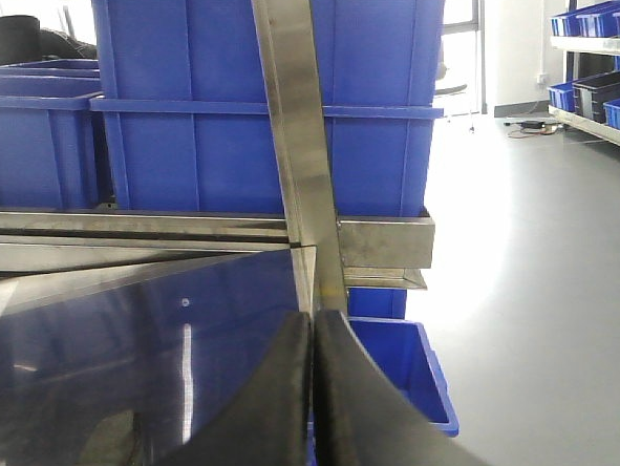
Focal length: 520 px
Checking: how far is the surface at column 484, row 256 from my camera right now? Report lengths in cm.
=> 239.3
Can you estimate how far the surface at column 197, row 399 is from the surface at column 484, row 397? Report lengths in cm.
=> 134.2
If I'm looking through this camera, how far away is the surface at column 197, row 399? Report lengths in cm.
=> 41.1
